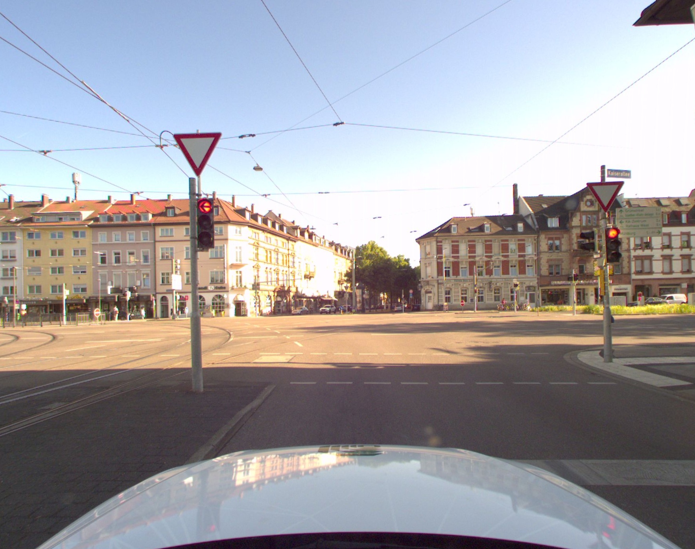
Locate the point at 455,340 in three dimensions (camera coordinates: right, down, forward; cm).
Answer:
(393, 240, 1380)

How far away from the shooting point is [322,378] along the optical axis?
741 centimetres

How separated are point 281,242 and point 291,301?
11247 mm

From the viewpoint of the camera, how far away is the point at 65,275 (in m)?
58.2

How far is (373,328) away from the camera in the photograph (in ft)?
65.8

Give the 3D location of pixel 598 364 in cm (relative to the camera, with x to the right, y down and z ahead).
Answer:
(576, 204, 869)

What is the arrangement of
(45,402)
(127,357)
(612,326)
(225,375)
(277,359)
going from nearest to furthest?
(45,402) → (225,375) → (277,359) → (127,357) → (612,326)

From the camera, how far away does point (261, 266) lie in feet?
210

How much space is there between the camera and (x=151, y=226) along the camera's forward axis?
58.4 metres

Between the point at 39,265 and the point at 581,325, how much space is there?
7099 centimetres

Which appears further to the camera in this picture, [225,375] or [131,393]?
[225,375]

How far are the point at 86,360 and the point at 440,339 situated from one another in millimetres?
11219

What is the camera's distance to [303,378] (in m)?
7.29

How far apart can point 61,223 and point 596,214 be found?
82.5 m

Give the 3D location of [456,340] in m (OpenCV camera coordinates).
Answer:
(4.06, 2.42, 14.01)

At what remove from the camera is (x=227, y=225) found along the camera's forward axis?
58569mm

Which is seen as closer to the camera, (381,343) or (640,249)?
(381,343)

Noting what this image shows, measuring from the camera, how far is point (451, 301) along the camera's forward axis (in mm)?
57747

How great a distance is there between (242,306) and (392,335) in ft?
153

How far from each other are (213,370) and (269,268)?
60.0 m

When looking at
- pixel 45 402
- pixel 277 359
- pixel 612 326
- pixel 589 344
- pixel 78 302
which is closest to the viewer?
pixel 45 402

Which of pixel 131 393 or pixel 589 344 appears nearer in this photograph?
pixel 131 393

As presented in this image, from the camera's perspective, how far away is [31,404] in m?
5.42
